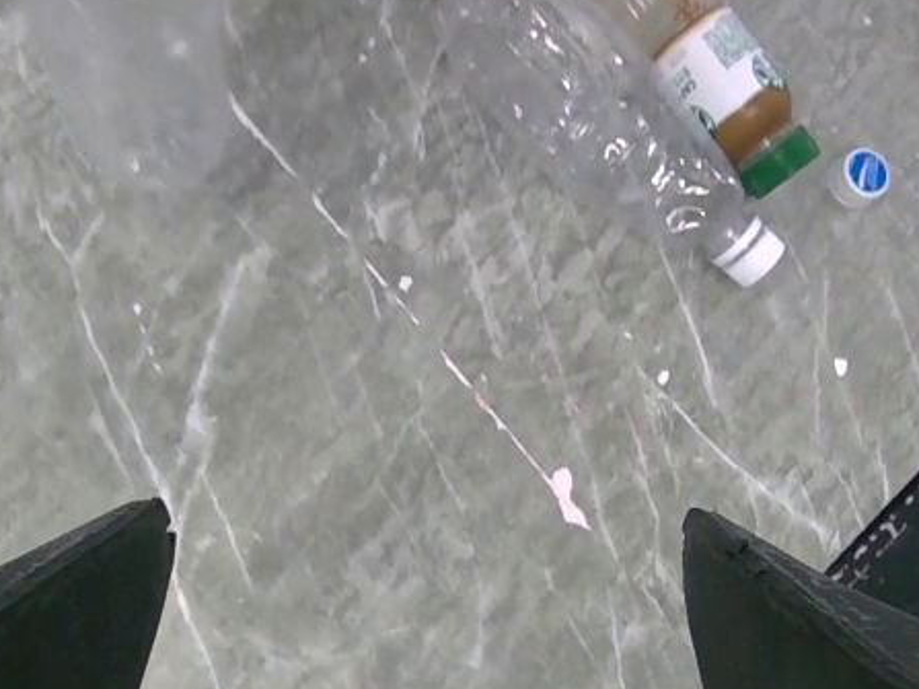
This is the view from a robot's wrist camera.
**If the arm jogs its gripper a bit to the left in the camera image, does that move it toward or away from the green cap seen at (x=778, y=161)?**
away from

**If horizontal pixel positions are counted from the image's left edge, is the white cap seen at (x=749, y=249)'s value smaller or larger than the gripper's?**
larger

